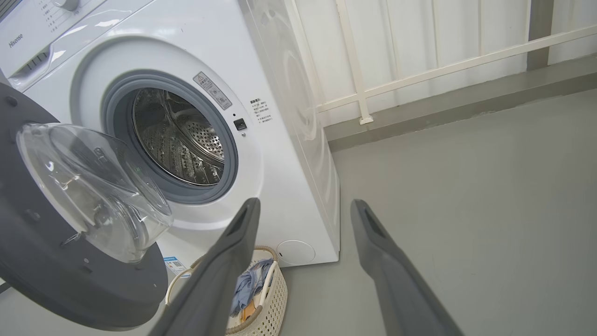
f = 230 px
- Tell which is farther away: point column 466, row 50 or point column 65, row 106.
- point column 466, row 50
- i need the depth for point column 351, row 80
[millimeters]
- roughly 1168 mm
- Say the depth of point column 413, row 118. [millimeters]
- roughly 1085 mm
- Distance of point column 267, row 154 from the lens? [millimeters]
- roughly 475 mm
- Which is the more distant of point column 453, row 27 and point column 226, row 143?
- point column 453, row 27
